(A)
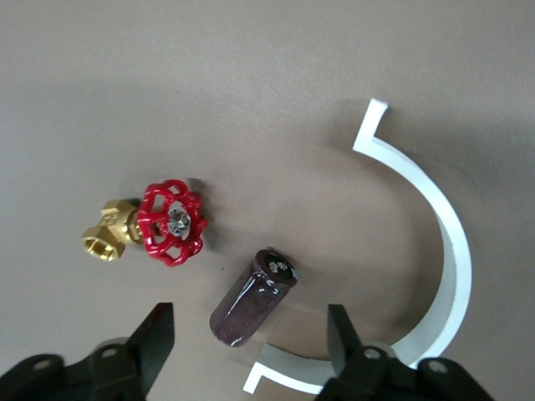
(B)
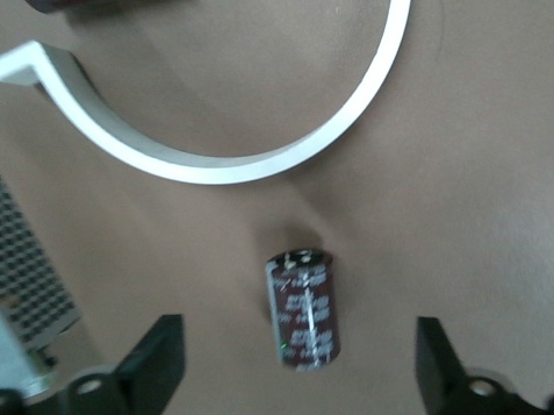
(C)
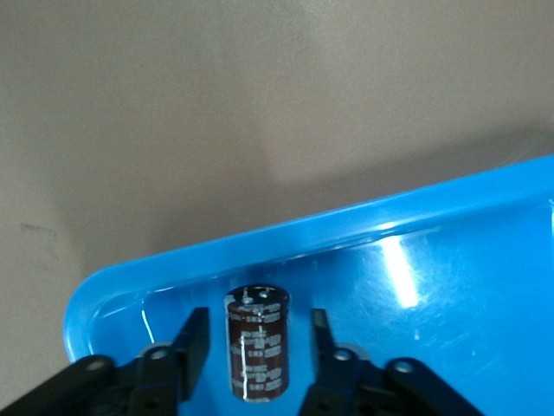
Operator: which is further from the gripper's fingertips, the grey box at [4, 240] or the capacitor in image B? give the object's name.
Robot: The grey box.
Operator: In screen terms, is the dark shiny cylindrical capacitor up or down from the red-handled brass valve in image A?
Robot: Down.
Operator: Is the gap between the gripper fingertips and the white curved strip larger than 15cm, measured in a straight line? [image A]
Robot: No.
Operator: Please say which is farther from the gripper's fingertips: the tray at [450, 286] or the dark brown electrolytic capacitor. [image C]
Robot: The tray.
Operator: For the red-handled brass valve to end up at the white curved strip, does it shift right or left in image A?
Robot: Right.
